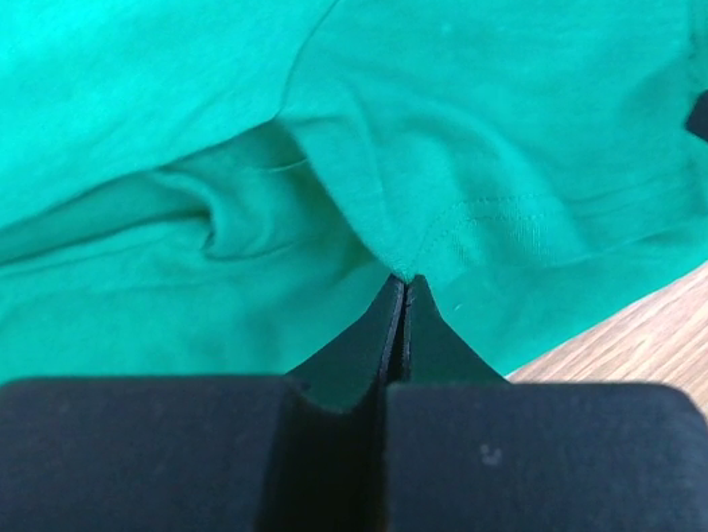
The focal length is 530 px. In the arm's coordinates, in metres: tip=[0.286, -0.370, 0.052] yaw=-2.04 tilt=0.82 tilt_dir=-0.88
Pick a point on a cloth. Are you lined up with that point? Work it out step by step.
Cloth: pixel (273, 100)
Going straight down, the gripper lands at: (377, 267)
Gap right in the image: about -0.031 m
Gap up in the image: about 0.053 m
Image right, in the arm's axes = (cos(yaw), sin(yaw)) = (cos(-2.04), sin(-2.04)) = (-0.452, -0.892)
Image up, in the arm's axes = (-sin(yaw), cos(yaw)) = (0.892, -0.452)
Move = gap right * image right + gap up * image up = -0.031 * (-0.452, -0.892) + 0.053 * (0.892, -0.452) = (0.061, 0.004) m
Goal = tip + move = (0.286, -0.370) + (0.061, 0.004) = (0.347, -0.366) m
Distance to move = sqrt(0.061^2 + 0.004^2) = 0.061 m
Lined up (within 0.02 m)? 0.061 >= 0.02, so no
